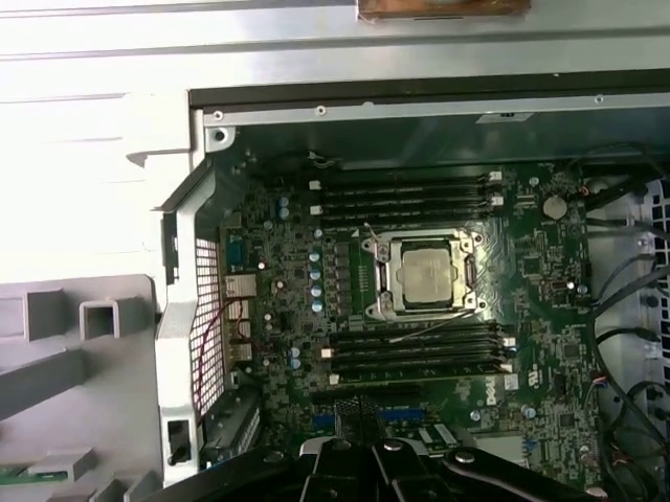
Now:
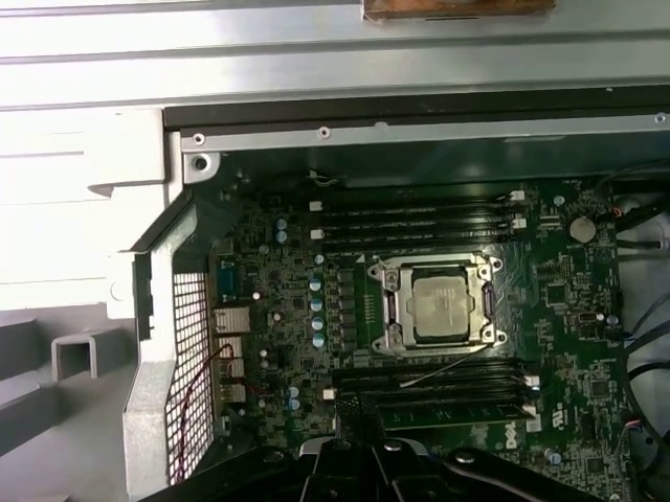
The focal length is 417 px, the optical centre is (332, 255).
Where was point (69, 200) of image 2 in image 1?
[92, 182]
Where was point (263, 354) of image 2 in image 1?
[267, 317]
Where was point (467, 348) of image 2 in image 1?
[451, 314]
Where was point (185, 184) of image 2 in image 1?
[207, 153]
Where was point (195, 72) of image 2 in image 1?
[205, 67]
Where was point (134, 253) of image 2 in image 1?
[162, 212]
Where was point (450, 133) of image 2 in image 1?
[425, 110]
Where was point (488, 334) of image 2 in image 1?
[470, 301]
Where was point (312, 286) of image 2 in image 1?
[311, 257]
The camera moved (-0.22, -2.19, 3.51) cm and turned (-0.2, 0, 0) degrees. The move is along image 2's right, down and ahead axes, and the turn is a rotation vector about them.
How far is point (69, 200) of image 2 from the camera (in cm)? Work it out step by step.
In image 1: (92, 182)
Lens distortion: small
Without the rotation = (92, 182) rotated by (0.2, 0, 0) degrees = (92, 180)
Parallax in x = 92 - 69 = 23 px
Pixels from centre = 92 - 332 = -240 px
Depth = (focal length * move right - pixels from centre * move ahead) / parallax = (417 * (-0.22) - (-240) * 3.51) / 23 = (-91.74 - (-842.4)) / 23 = 750.66 / 23 = 32.6 cm
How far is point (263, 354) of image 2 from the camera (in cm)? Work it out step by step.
In image 1: (267, 317)
Lens distortion: small
Without the rotation = (267, 317) rotated by (0.2, 0, 0) degrees = (267, 316)
Parallax in y = 316 - 354 = -38 px
Pixels from centre = 316 - 255 = 61 px
Depth = (focal length * move down - pixels from centre * move ahead) / parallax = (417 * (-2.19) - 61 * 3.51) / (-38) = (-913.23 - 214.11) / (-38) = -1127.34 / (-38) = 29.7 cm
